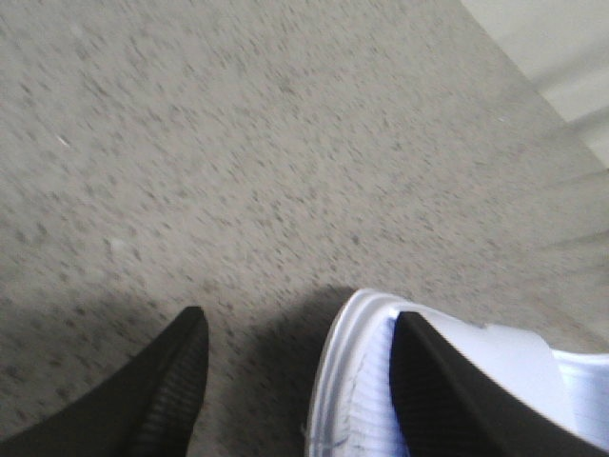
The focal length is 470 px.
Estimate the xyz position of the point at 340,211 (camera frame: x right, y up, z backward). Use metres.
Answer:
(0.017, -0.001, -0.233)

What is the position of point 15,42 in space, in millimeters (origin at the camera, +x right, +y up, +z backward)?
(-92, 53, -150)

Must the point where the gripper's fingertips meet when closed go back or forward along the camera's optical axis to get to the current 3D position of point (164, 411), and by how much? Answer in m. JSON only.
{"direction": "back", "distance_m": 0.038}

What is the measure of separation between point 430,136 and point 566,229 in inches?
8.62

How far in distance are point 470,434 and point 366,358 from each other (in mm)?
94

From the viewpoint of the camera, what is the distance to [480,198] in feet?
1.13

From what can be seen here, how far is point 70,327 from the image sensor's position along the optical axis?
0.14 m

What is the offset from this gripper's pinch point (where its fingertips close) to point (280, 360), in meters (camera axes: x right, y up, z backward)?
(-0.009, -0.026, -0.066)

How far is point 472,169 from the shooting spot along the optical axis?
0.35 m

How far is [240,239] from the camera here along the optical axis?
0.613 ft

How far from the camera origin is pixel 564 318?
15.00 inches

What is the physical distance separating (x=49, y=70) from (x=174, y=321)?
104mm

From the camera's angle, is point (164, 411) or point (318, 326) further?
point (318, 326)

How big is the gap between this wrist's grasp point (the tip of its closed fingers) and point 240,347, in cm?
6.3

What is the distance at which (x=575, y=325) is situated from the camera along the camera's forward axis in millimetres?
392

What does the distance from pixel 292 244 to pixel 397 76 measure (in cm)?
16.5

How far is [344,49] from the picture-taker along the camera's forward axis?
0.28 meters

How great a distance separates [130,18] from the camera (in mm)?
183

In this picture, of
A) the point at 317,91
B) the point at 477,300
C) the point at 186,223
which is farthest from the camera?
the point at 477,300

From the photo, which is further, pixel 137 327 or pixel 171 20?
pixel 171 20

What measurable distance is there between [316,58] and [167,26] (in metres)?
0.09

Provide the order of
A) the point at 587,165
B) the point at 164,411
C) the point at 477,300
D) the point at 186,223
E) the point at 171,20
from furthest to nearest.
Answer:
the point at 587,165 > the point at 477,300 > the point at 171,20 > the point at 186,223 > the point at 164,411

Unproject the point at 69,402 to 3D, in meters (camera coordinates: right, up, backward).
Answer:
(-0.065, -0.053, -0.131)

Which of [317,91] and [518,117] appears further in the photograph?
[518,117]

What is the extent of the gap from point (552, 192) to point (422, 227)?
0.803 ft

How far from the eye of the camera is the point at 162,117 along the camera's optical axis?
179mm

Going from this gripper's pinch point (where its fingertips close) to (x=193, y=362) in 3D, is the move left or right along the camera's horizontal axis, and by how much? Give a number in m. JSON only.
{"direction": "left", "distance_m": 0.022}
